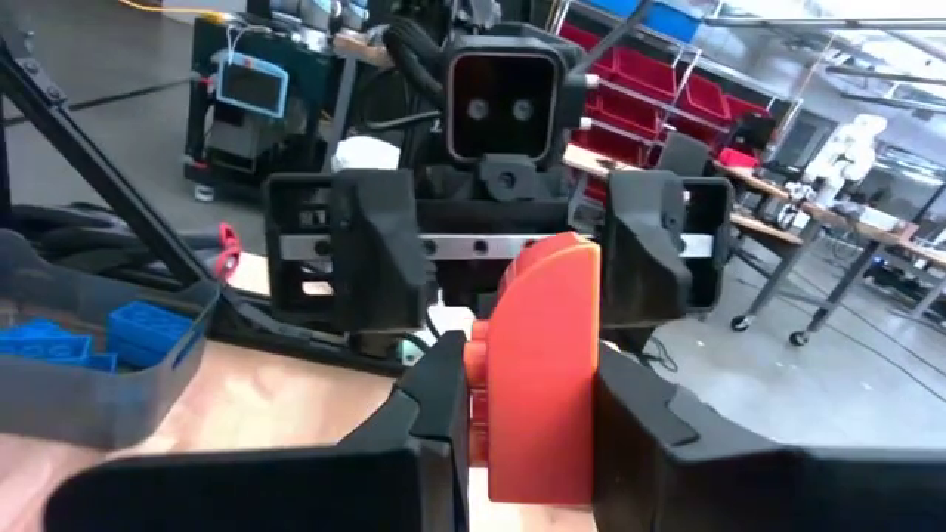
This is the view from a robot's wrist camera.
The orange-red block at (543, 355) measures 2.3 centimeters across.
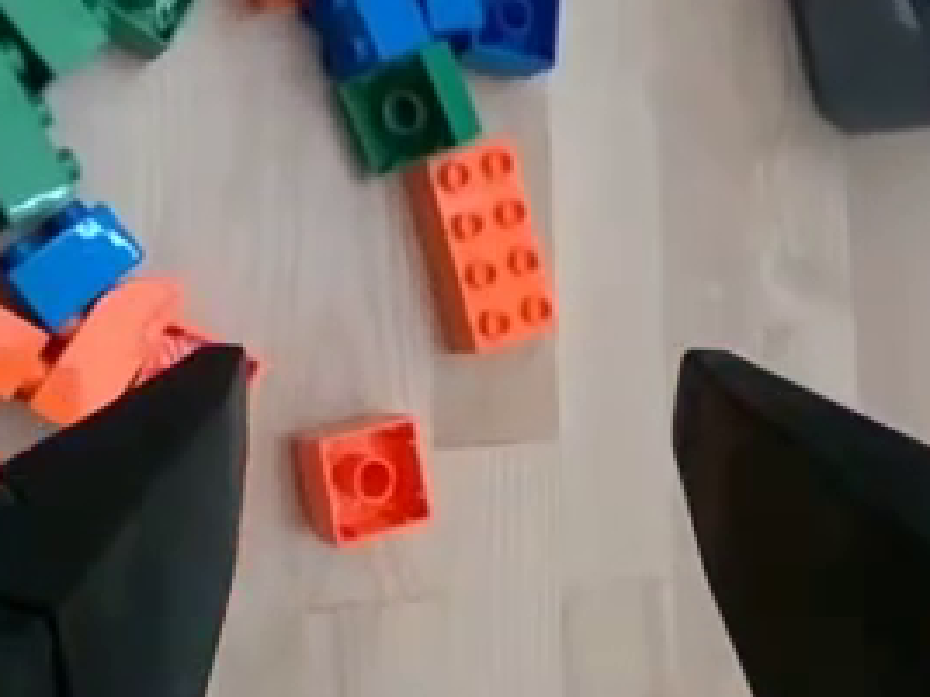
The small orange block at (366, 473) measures 3.9 centimeters across.
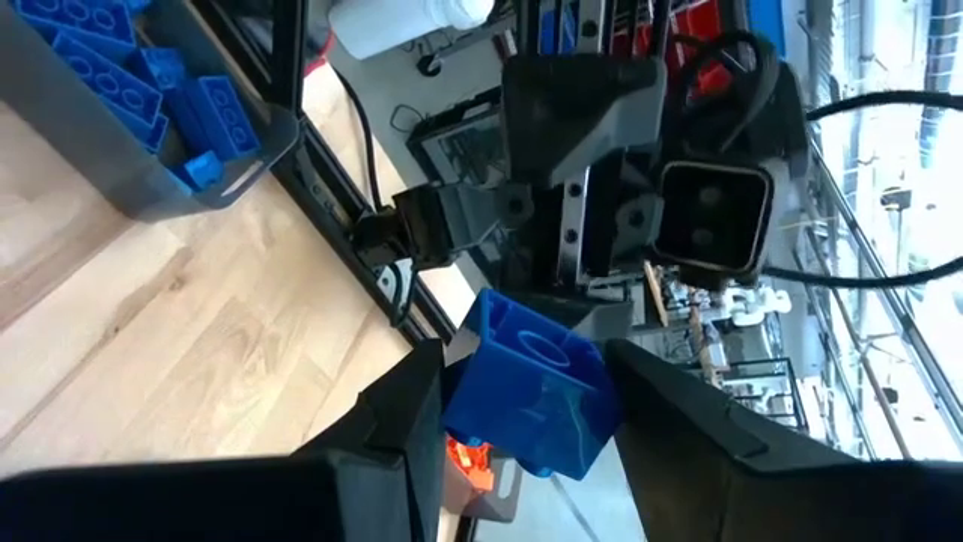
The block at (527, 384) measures 3.3 centimeters across.
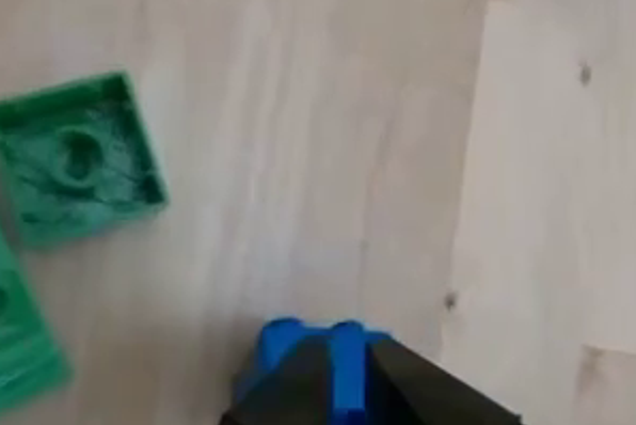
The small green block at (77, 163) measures 3.2 centimeters across.
